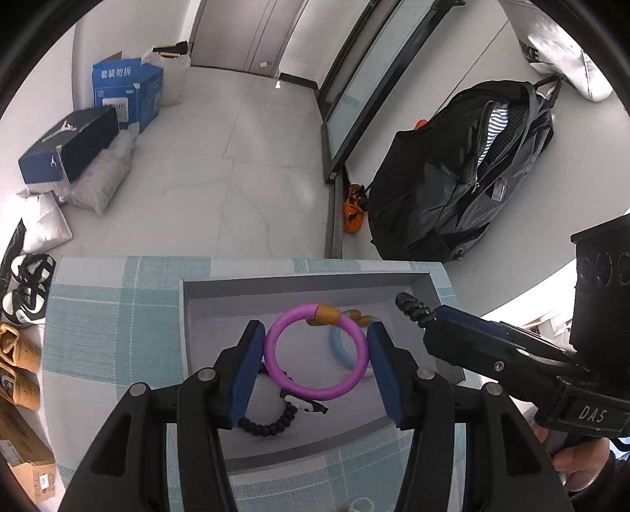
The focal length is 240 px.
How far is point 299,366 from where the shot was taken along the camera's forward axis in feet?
0.549

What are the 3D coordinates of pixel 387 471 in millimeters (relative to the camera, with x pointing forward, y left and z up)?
(146, -62, -173)

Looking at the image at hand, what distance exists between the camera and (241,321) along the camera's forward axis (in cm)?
16.6

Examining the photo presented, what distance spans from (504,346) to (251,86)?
6.360 ft

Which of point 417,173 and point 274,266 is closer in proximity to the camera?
point 274,266

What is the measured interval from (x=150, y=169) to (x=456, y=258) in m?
0.986

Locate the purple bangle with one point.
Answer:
[315,351]

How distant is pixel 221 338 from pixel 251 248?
1.918ft

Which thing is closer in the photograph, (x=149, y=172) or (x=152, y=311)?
(x=152, y=311)

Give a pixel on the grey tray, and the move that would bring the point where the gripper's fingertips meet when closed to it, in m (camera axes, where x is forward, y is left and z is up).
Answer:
(428, 283), offset (0.053, -0.094, 0.023)

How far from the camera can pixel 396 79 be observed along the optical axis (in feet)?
1.893

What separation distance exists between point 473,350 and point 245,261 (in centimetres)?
17.1

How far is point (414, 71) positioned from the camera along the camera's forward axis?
553 mm

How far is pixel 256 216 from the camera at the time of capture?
78.1cm

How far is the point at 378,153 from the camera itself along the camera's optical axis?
75.6cm

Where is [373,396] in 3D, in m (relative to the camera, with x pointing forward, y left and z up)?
(0.175, -0.048, -0.105)

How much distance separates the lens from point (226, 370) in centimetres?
7.7

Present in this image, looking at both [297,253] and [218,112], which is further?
[218,112]

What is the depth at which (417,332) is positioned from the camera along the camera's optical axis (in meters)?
0.189
